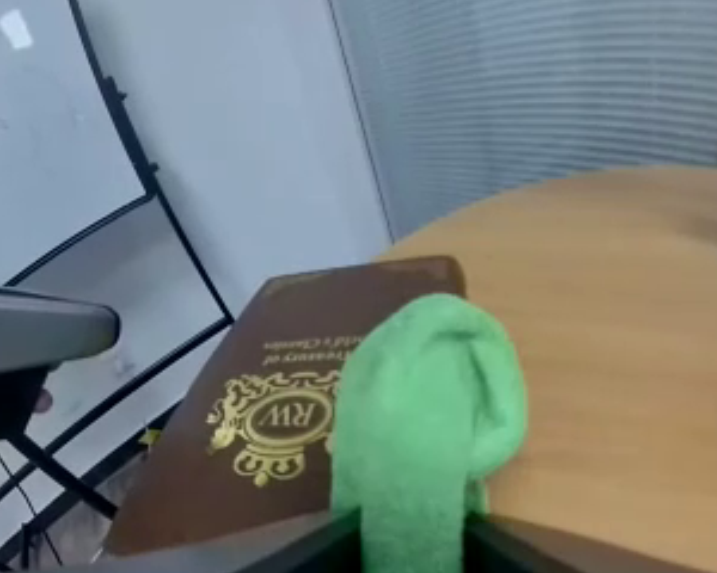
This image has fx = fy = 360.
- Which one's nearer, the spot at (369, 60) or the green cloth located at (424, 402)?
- The green cloth located at (424, 402)
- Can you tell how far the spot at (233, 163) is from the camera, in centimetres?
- Approximately 132.4 cm
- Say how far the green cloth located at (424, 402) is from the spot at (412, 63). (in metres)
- Approximately 1.093 m
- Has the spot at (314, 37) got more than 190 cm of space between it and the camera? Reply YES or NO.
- NO
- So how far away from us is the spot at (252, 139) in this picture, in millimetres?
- Approximately 1332 mm
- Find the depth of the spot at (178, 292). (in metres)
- Approximately 1.329 m
